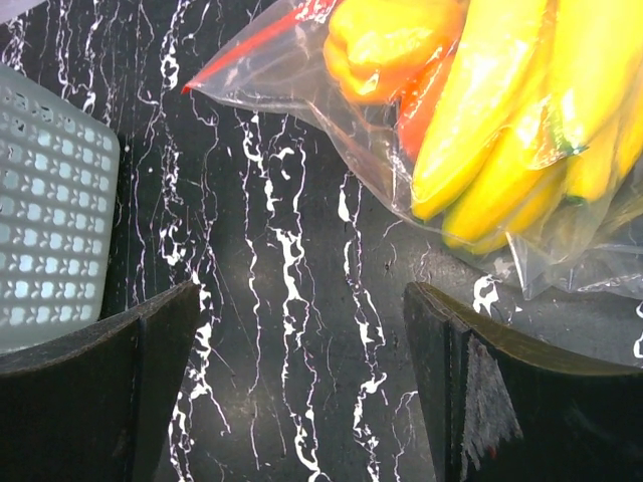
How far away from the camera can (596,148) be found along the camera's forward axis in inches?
6.43

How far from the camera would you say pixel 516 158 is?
0.573 ft

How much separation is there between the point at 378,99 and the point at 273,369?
0.224 metres

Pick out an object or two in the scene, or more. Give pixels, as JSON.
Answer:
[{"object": "bag", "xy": [327, 115]}]

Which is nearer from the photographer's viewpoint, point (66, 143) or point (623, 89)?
point (623, 89)

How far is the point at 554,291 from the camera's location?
254mm

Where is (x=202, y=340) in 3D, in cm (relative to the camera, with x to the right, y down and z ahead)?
(-11.0, 8.8, 36.2)

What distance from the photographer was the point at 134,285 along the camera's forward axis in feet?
1.330

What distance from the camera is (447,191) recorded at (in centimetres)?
19.2

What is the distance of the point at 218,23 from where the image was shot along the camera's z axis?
405 mm

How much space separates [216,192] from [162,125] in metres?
0.113

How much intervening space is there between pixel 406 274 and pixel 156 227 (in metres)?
0.260

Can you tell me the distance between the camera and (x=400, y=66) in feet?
0.732

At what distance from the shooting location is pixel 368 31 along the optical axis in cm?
22.7

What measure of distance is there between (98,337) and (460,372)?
0.083 meters

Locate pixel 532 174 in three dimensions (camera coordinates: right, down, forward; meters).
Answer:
(0.094, -0.031, 0.174)

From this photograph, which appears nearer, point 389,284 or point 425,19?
point 425,19

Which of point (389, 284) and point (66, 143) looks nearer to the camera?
point (389, 284)
